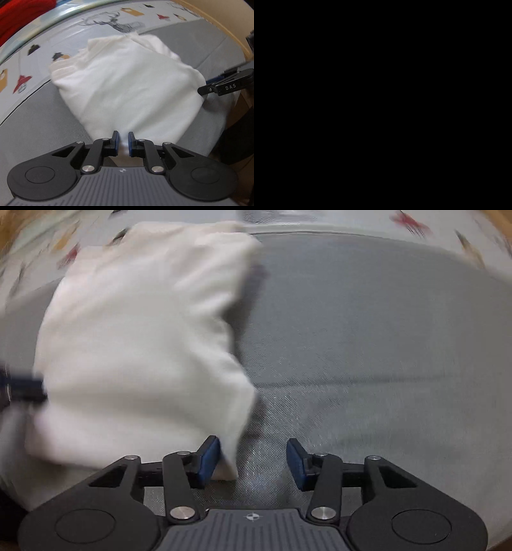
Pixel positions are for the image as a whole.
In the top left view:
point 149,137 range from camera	15.9 cm
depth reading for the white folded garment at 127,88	18.0 cm
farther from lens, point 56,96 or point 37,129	point 56,96
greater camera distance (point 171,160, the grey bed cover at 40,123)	the grey bed cover at 40,123
